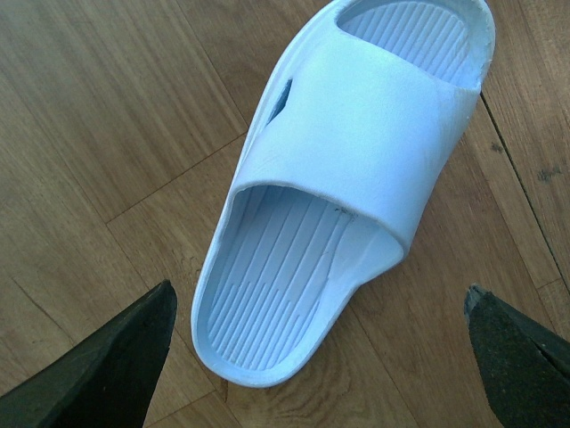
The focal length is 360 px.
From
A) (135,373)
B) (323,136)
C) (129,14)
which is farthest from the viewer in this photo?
(129,14)

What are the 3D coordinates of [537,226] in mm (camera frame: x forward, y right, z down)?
(209, 150, 5)

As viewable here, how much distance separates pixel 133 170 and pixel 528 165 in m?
0.230

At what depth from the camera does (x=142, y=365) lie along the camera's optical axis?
8.1 cm

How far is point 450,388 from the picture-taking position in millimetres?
230

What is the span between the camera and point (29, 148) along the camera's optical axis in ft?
0.683

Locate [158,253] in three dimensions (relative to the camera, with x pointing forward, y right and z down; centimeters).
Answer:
(21.8, -7.7, 2.1)

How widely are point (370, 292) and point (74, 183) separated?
0.191m

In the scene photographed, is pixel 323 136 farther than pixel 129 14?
No

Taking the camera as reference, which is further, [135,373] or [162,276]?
[162,276]

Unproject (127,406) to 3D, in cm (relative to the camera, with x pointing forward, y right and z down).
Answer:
(7.6, -3.4, 4.0)

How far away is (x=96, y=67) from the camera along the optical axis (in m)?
0.199

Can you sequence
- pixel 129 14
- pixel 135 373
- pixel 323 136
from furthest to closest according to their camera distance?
pixel 129 14 > pixel 323 136 > pixel 135 373

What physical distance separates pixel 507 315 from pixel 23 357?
0.279 meters

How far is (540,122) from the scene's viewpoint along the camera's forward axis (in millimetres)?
199

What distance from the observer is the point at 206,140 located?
0.673 feet

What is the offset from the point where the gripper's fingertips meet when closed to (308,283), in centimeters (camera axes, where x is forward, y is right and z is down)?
(10.1, 0.5, 1.6)

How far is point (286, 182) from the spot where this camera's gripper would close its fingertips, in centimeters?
5.8

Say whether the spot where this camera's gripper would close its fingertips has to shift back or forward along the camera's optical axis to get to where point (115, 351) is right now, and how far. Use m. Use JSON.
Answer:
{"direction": "back", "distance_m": 0.031}

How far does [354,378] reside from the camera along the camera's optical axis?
0.231 m

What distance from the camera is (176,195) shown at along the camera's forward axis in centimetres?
21.1

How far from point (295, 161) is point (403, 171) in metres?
0.045

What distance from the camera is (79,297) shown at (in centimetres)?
22.5

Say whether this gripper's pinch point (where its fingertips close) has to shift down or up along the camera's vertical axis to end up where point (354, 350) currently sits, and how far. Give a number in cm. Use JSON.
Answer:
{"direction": "down", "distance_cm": 6.3}

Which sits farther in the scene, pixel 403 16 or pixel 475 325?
pixel 403 16

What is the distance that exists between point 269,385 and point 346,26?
0.197 metres

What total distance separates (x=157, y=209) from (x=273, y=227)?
7.2cm
